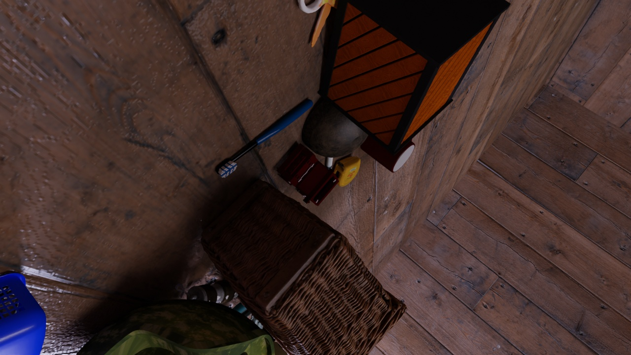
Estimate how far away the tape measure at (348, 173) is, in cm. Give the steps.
Edges: (346, 156), (346, 185)
Real size across the view ≈ 5.7 cm
Size in pixels = 185 - 156 = 29 px
Focal length ≈ 450 px
Depth = focal length · real size / size in pixels = 450 · 5.7 / 29 = 88.4 cm
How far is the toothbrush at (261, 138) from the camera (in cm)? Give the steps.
Edges: (218, 174), (312, 100)
Real size across the view ≈ 15.5 cm
Size in pixels = √((312 - 218)² + (174 - 100)²) = 120 px
Depth = focal length · real size / size in pixels = 450 · 15.5 / 120 = 58.1 cm
